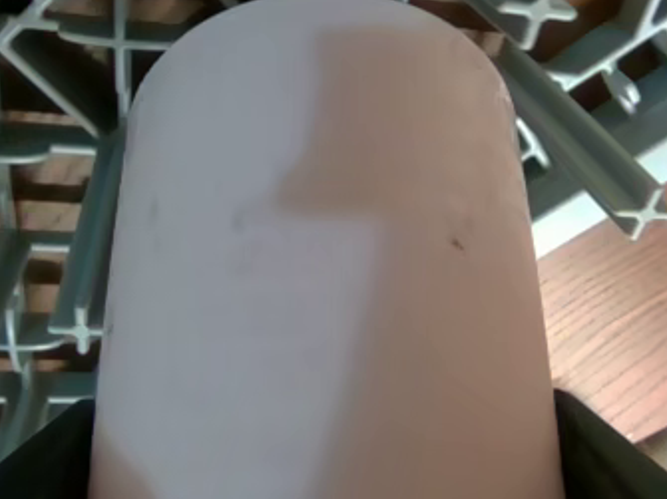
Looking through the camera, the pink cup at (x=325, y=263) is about 78 mm away.
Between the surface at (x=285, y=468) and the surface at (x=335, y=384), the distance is 10 mm.
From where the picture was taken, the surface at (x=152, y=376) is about 78 mm away.
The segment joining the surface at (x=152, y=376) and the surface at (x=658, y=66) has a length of 199 mm.
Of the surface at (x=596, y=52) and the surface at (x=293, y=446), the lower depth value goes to the surface at (x=293, y=446).
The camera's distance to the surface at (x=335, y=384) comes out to 72 mm.
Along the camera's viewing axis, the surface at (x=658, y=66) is 211 mm out.
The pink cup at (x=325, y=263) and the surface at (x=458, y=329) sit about 18 mm from each other.
